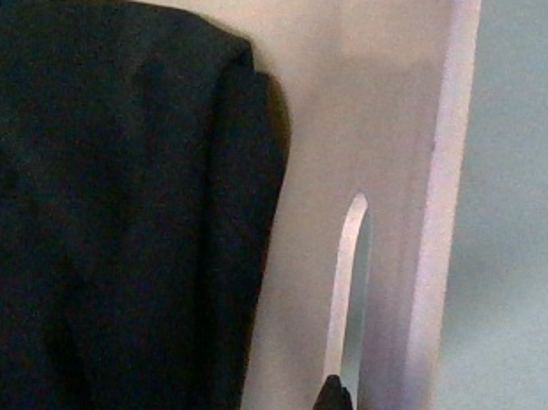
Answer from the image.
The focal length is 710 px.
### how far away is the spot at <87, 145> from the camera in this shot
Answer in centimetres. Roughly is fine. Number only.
23

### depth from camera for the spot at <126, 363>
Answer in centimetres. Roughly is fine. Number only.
21

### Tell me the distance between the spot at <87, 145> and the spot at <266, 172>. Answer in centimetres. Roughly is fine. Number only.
6

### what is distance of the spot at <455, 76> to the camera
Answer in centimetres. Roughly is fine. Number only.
7

